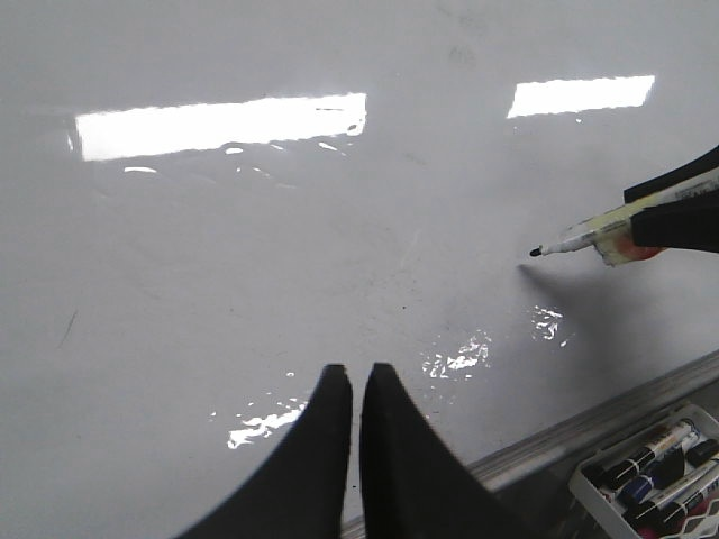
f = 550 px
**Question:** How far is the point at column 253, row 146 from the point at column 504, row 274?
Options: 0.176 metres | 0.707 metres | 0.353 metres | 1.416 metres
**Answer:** 0.176 metres

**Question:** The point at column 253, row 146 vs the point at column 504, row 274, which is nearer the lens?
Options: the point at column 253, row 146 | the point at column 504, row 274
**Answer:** the point at column 253, row 146

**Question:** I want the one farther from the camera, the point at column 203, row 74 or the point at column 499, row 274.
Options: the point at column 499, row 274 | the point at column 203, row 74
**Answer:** the point at column 499, row 274

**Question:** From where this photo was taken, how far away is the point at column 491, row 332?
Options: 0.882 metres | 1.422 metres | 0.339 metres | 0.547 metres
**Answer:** 0.339 metres

